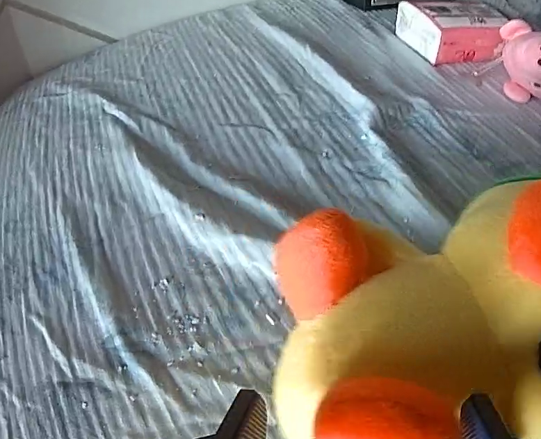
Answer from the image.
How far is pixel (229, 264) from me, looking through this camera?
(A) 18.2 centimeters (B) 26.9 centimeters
B
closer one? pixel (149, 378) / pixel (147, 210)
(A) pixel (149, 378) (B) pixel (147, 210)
A
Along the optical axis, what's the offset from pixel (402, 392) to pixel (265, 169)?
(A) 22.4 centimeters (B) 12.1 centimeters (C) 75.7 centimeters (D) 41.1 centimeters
A
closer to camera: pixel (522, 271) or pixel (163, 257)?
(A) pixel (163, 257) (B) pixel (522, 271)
B
